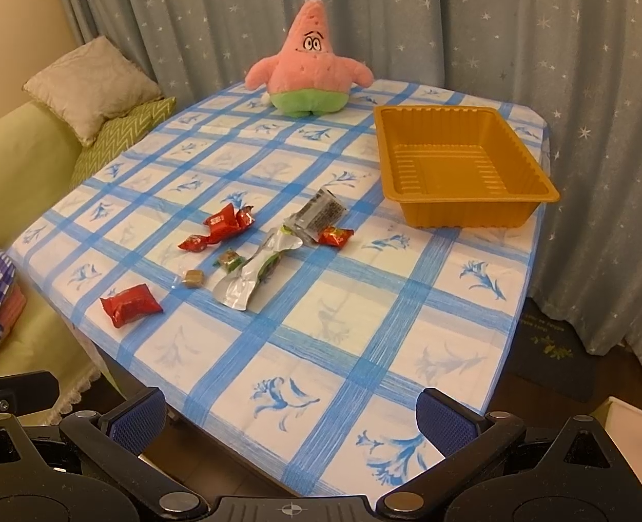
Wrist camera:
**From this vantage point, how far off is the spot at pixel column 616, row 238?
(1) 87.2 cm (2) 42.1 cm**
(1) 87.2 cm

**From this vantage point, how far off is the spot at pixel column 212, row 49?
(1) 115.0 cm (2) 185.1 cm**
(1) 115.0 cm

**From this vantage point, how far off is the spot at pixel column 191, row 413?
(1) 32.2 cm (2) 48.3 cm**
(1) 32.2 cm

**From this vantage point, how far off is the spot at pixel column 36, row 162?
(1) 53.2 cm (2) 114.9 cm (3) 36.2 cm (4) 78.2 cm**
(2) 114.9 cm

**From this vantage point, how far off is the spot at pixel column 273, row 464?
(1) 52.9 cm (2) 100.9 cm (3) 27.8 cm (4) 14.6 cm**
(3) 27.8 cm

